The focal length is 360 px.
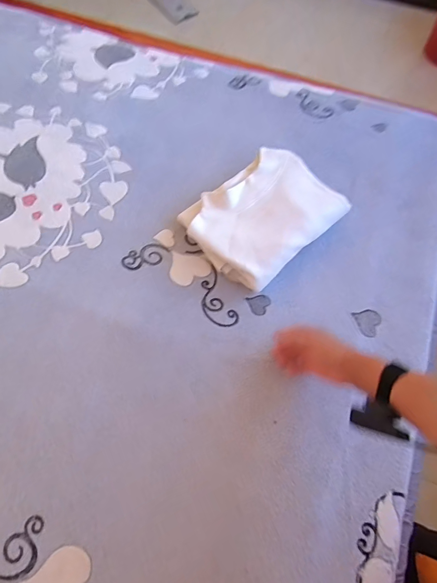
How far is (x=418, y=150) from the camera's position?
85.0 cm

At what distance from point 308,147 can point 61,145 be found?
59.1 cm

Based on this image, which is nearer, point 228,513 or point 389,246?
point 228,513

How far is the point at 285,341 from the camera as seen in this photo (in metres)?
0.581

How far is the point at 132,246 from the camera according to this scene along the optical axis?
2.447 ft

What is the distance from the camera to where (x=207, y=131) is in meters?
0.883

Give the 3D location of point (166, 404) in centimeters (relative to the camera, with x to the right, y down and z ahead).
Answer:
(-9.2, 19.9, 62.6)

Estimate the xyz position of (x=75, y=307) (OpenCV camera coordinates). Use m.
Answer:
(-0.277, 0.031, 0.688)

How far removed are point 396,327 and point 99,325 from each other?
1.852ft

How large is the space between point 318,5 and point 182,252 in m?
1.786

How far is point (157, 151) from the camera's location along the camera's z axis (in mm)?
846

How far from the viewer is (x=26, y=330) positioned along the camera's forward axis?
2.176 feet

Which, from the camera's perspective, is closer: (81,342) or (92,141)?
(81,342)

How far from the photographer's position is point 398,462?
1.916 feet

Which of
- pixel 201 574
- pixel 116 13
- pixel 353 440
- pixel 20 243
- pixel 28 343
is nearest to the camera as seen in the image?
pixel 201 574

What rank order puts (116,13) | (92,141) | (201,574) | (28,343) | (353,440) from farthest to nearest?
(116,13), (92,141), (28,343), (353,440), (201,574)

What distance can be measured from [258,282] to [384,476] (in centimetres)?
37.9

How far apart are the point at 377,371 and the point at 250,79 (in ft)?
2.650

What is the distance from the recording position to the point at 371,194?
81.9 cm

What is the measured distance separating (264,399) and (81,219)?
527 mm

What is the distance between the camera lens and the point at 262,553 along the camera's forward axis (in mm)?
533

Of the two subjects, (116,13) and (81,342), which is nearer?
(81,342)

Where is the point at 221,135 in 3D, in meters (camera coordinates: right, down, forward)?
(0.007, -0.385, 0.883)
